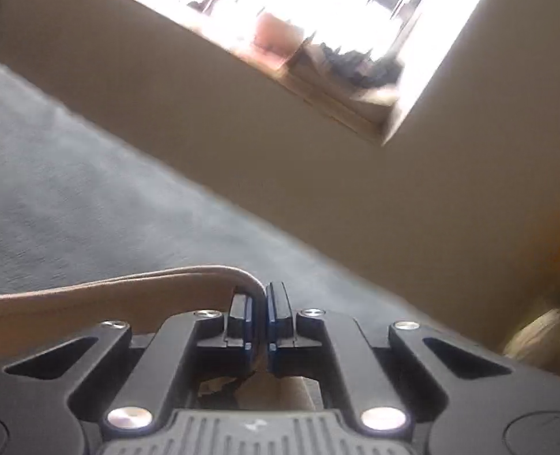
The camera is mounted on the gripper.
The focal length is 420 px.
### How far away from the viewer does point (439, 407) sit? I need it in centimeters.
Somewhere near 6.5 centimeters.

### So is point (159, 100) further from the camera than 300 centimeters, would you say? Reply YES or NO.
NO.

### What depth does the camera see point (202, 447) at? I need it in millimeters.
The camera is 53 millimeters from point (202, 447).

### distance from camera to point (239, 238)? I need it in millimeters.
552 millimeters, roughly.

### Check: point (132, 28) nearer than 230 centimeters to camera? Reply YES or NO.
YES.

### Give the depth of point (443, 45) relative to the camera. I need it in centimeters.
I'd say 118.7 centimeters.

